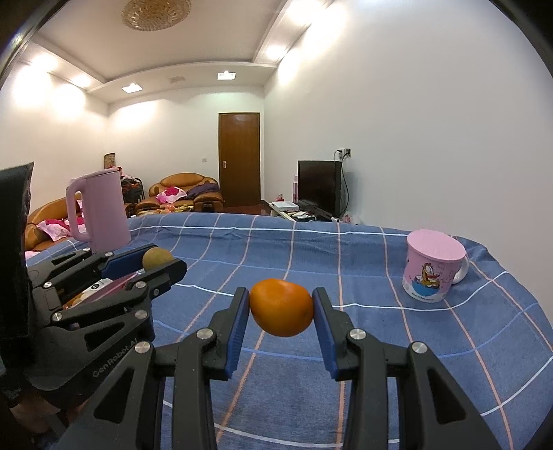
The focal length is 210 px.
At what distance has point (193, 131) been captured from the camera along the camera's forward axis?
371.8 centimetres

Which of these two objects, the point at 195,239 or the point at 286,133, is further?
the point at 286,133

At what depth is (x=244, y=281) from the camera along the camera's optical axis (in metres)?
0.331

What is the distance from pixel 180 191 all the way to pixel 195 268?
345.6cm

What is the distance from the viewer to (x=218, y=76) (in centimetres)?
311.8

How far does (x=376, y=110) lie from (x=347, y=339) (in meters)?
1.531

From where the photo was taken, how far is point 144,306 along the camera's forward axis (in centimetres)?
9.8

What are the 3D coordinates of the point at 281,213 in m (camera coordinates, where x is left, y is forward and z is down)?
(-0.029, 2.136, -0.246)

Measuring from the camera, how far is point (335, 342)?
2.87 inches

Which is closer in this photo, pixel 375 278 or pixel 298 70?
pixel 375 278

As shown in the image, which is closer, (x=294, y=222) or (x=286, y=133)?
(x=294, y=222)

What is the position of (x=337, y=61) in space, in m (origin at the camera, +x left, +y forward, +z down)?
(-0.532, 1.375, -1.609)

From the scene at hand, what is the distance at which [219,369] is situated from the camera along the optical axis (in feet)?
0.209

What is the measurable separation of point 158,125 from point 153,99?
0.662 m

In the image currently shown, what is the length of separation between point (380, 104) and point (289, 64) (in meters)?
2.210

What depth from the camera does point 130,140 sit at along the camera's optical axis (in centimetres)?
330.9

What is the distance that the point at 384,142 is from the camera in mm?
1145
